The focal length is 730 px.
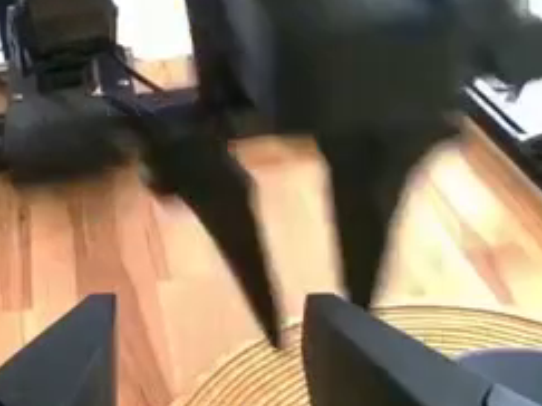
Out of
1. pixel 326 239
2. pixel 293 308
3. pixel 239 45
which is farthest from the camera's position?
pixel 326 239

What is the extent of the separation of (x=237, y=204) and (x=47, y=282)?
12.65 inches

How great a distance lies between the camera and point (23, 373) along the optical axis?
0.07 metres

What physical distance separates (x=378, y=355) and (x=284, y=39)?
10.5 centimetres

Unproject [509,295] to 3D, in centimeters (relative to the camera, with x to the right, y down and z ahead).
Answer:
(15.5, 6.1, 51.2)

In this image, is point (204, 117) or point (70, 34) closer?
point (204, 117)

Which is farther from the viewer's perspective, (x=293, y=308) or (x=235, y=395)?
(x=293, y=308)

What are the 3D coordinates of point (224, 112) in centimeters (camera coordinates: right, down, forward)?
(-1.4, -2.7, 21.6)

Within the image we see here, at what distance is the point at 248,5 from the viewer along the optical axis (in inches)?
7.49

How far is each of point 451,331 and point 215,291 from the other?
0.15 meters

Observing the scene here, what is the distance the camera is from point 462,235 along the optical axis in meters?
0.56

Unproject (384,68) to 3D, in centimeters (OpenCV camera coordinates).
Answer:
(2.5, -3.1, 17.0)

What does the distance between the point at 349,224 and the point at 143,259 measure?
0.30m

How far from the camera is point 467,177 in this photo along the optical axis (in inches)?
24.46

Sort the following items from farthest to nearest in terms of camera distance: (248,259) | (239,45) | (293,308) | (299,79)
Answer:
(293,308)
(248,259)
(239,45)
(299,79)

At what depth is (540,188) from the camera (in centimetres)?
60.8

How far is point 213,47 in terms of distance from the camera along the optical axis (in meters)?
0.21

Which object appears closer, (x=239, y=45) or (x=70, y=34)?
(x=239, y=45)

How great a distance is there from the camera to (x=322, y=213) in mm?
578

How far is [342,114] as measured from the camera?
173 millimetres

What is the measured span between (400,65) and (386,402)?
10.6 cm

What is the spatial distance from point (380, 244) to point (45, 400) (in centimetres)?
19.2

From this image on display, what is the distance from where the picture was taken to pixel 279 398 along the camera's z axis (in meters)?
0.43
